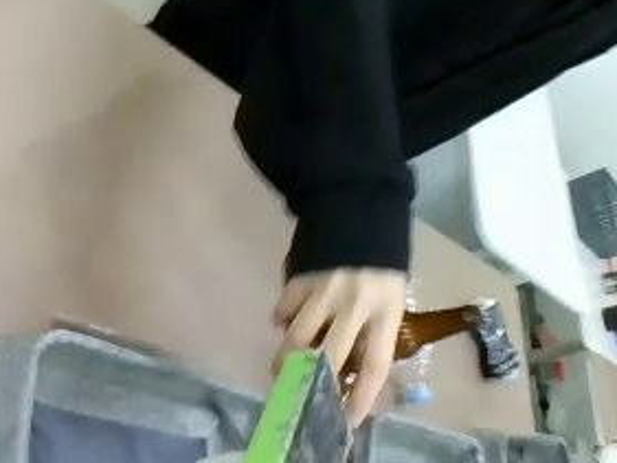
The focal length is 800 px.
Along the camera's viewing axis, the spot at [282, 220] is 90 centimetres out.
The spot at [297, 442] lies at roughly 12 centimetres from the camera.
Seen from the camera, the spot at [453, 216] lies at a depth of 153 centimetres.
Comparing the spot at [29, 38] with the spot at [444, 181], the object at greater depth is the spot at [444, 181].
